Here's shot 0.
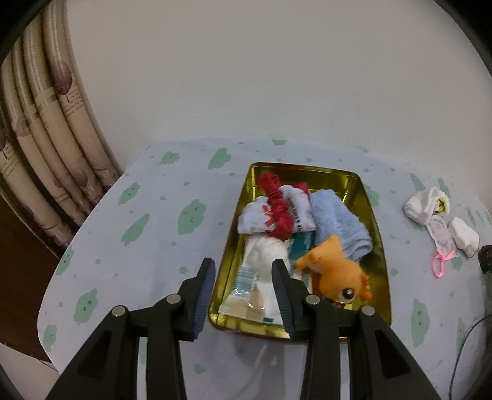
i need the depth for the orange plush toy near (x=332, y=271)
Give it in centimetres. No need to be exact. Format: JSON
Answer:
{"answer_cm": 16}
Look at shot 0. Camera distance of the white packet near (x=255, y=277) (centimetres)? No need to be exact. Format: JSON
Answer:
{"answer_cm": 18}
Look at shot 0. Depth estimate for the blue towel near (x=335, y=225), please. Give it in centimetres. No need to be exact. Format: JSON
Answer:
{"answer_cm": 21}
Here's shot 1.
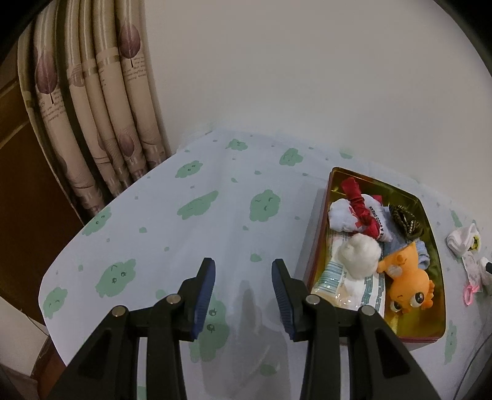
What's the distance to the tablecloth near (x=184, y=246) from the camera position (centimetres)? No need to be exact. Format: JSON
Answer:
{"answer_cm": 22}
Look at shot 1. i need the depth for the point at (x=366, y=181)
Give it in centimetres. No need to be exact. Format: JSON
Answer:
{"answer_cm": 25}
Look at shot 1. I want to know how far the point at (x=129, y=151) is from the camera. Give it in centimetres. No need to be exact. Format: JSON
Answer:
{"answer_cm": 54}
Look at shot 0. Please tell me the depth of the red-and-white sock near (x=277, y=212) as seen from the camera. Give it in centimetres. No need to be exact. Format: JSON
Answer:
{"answer_cm": 21}
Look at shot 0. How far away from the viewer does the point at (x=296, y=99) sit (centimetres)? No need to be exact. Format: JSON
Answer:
{"answer_cm": 34}
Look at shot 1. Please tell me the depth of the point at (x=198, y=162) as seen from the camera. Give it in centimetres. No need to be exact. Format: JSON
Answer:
{"answer_cm": 38}
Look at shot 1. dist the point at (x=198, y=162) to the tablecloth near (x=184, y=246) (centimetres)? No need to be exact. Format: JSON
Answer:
{"answer_cm": 21}
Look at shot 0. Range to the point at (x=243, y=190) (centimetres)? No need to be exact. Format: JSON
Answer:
{"answer_cm": 25}
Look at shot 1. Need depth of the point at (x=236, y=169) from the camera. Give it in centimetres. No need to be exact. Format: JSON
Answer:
{"answer_cm": 35}
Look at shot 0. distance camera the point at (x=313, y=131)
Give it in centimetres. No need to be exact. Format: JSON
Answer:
{"answer_cm": 38}
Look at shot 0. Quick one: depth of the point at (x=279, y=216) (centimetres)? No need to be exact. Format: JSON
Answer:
{"answer_cm": 21}
